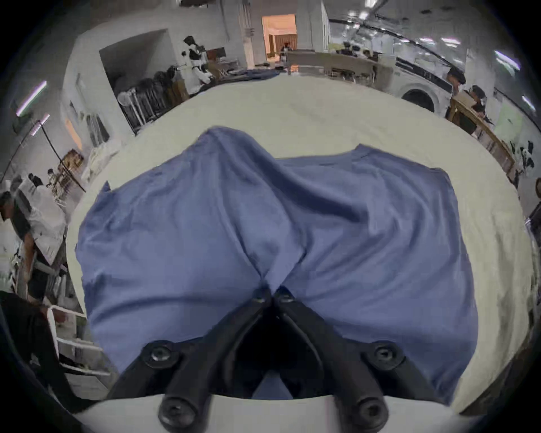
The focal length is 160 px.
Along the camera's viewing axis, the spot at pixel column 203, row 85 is 89.0 inches out.
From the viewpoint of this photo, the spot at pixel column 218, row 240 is 6.4 inches away.
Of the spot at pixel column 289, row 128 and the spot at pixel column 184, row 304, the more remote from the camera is the spot at pixel column 289, row 128.
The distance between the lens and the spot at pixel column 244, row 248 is 6.2 inches.
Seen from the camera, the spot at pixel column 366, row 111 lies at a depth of 11.0 inches.
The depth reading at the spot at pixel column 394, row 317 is 4.1 inches.
